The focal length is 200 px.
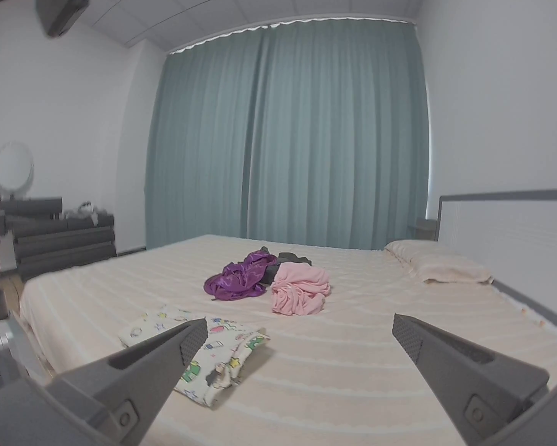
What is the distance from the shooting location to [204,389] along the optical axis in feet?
0.844

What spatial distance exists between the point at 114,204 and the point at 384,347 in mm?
2811

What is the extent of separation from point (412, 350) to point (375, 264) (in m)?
1.102

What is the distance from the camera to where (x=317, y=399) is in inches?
10.51

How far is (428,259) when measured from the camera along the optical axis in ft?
2.565

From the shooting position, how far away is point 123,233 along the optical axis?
84.97 inches

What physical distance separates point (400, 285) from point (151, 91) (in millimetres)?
3420

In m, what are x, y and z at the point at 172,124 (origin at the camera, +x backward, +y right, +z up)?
(-2.218, -1.364, 1.248)

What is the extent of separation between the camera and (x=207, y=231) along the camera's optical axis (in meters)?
2.209

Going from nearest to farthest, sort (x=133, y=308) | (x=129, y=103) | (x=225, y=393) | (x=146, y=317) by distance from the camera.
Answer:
1. (x=225, y=393)
2. (x=146, y=317)
3. (x=133, y=308)
4. (x=129, y=103)

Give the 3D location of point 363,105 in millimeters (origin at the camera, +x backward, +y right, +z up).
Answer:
(-1594, 788, 1111)

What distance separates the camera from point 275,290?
62.5 centimetres

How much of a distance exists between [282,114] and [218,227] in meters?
1.358

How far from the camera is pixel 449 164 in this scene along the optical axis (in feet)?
3.767

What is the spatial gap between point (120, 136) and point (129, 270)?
2.093m

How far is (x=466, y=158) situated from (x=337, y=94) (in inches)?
50.74

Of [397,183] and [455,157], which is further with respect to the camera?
[397,183]

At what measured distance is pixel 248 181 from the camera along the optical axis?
1994 mm

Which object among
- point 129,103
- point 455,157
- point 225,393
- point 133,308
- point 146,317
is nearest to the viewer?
point 225,393

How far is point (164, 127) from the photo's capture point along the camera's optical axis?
2261 mm

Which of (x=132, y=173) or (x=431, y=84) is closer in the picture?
(x=431, y=84)

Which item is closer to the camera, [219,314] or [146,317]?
[146,317]

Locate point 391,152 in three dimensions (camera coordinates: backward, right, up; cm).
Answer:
(-158.2, 103.0, 65.2)
